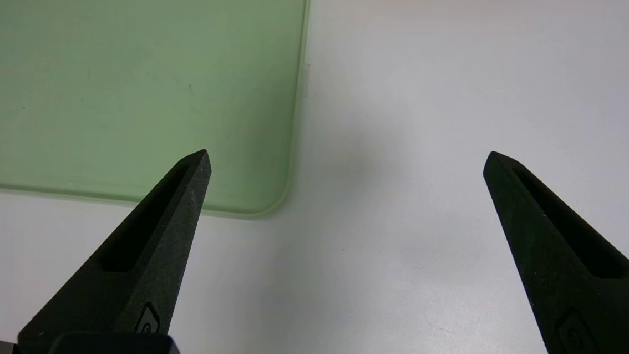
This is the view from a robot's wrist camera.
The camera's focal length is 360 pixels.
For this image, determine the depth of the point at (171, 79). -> Approximately 13.5 inches
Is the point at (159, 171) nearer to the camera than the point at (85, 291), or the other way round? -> The point at (85, 291)
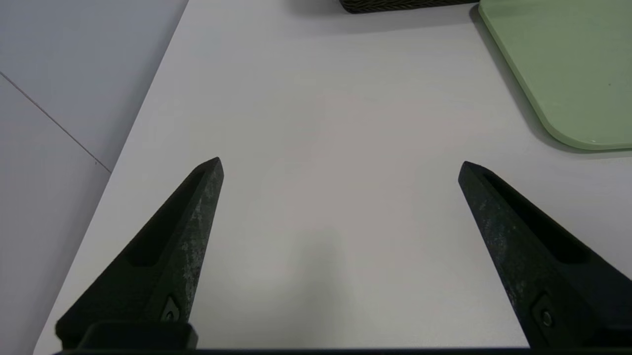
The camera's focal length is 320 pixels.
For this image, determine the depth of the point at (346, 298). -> Approximately 9.0 inches
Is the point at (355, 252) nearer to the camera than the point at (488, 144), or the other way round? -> The point at (355, 252)
